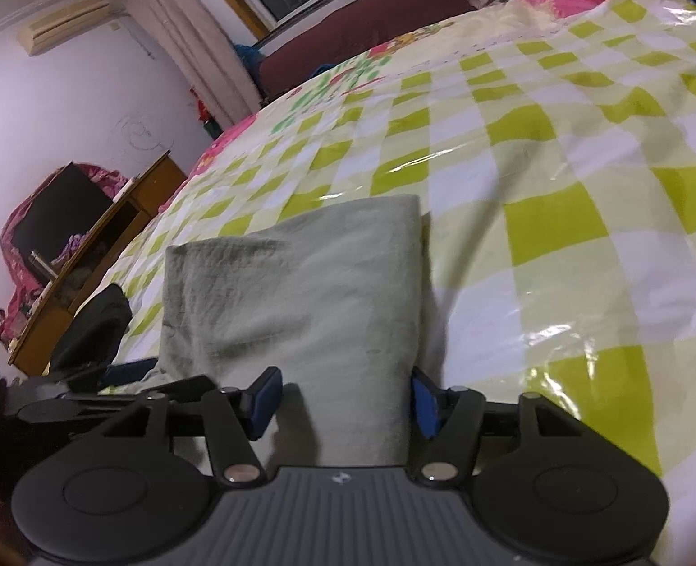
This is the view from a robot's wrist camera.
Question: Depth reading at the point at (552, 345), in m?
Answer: approximately 0.115 m

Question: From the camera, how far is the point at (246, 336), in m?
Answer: approximately 0.177 m

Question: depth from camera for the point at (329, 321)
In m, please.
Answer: approximately 0.156 m

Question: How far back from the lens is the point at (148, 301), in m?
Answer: approximately 0.415 m

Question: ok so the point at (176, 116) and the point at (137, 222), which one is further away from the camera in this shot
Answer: the point at (176, 116)

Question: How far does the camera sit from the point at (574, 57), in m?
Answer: approximately 0.287 m

